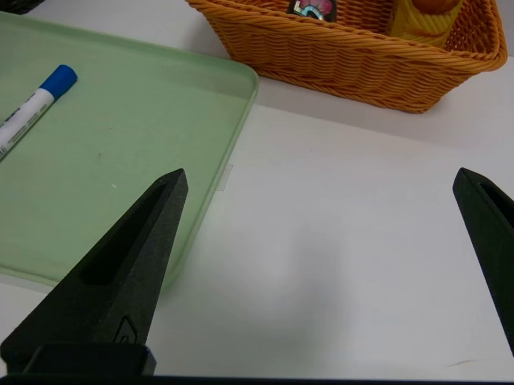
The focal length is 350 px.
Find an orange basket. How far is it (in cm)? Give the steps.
Pixel: (337, 58)
Endpoints: (231, 56), (507, 56)
Size in the image = 507 - 231 = 276 px
True size ≈ 25.9 cm
Distance from the camera = focal length · true size / size in the image = 350 · 25.9 / 276 = 32.8 cm
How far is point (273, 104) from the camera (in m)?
0.36
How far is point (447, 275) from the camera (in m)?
0.26
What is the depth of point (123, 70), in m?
0.36
